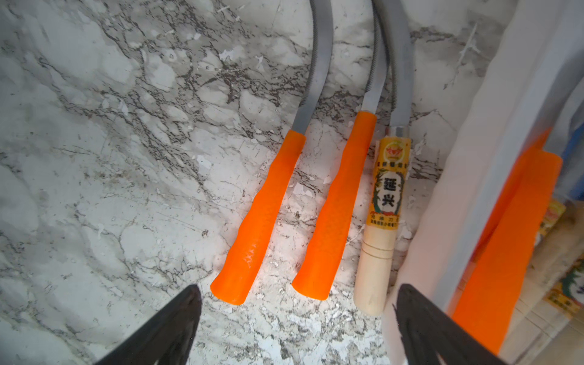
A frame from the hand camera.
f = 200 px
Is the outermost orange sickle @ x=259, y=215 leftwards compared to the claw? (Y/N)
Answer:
Y
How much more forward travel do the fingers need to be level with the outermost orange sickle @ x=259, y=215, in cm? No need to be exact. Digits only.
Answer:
7
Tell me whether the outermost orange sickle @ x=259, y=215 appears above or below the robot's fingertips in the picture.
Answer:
above
